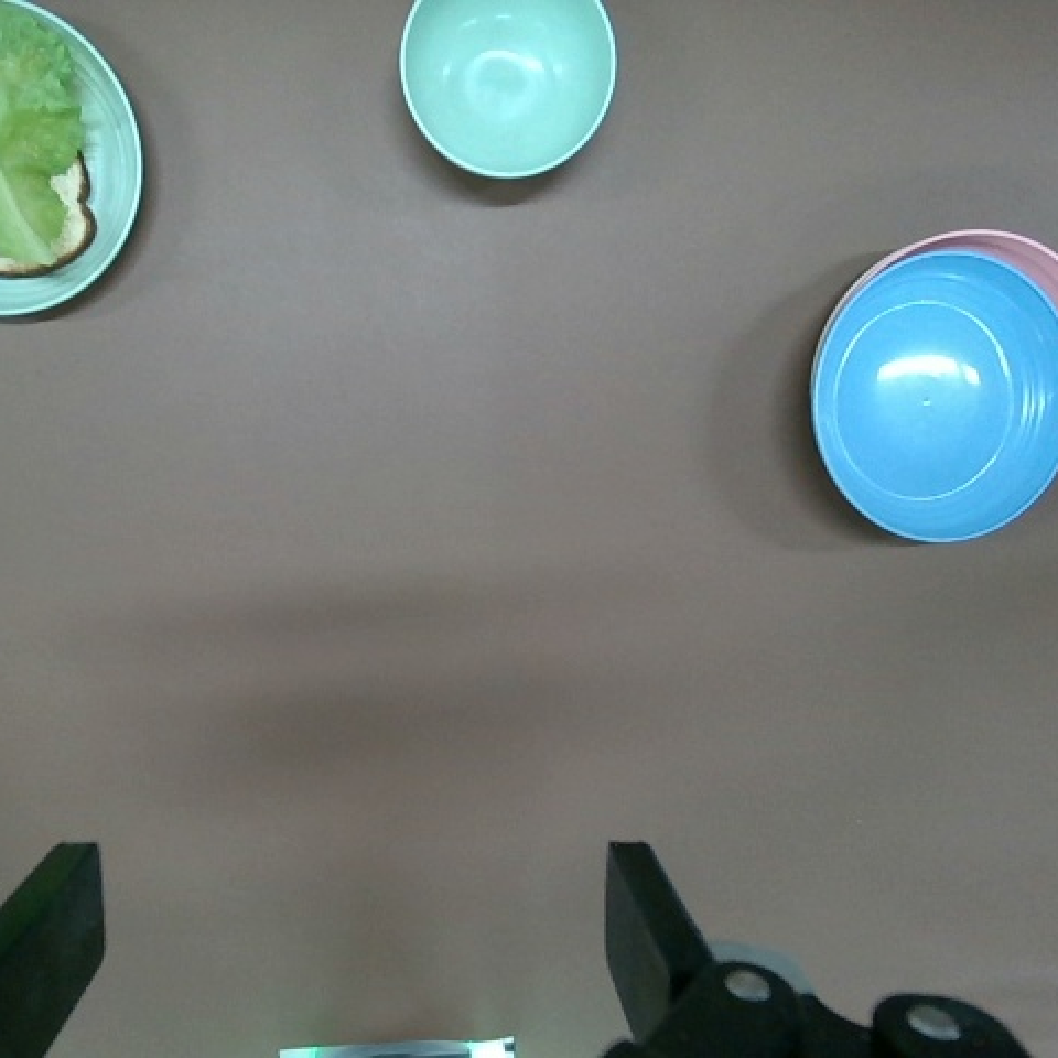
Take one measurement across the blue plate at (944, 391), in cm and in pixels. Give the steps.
True size ≈ 20.3 cm
Edges: (944, 252), (944, 541)
Size in pixels = 541 - 252 = 289 px
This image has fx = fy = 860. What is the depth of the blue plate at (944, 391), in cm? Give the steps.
Depth = focal length * true size / size in pixels = 860 * 20.3 / 289 = 60.4 cm
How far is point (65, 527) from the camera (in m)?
0.62
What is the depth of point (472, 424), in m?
0.61
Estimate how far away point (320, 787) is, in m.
0.66
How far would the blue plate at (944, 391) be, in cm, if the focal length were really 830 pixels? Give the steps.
Depth = focal length * true size / size in pixels = 830 * 20.3 / 289 = 58.3 cm
